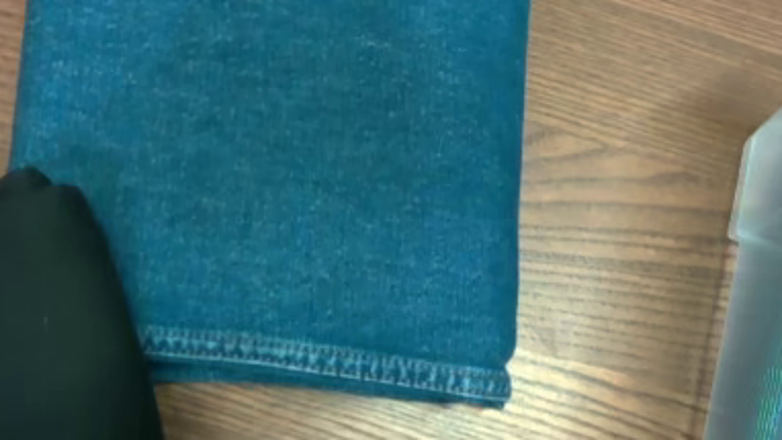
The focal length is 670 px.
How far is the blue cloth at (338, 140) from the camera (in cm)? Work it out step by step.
Actual span ≈ 21.9 cm
Opposite edges: (16, 127), (521, 148)
Span in pixels = √((521 − 16)² + (148 − 127)²) = 505 px
Distance = focal length × actual span / span in pixels = 670 × 21.9 / 505 = 29.1 cm
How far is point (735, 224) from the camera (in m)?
0.354
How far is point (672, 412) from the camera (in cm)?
33.1
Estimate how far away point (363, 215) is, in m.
0.276
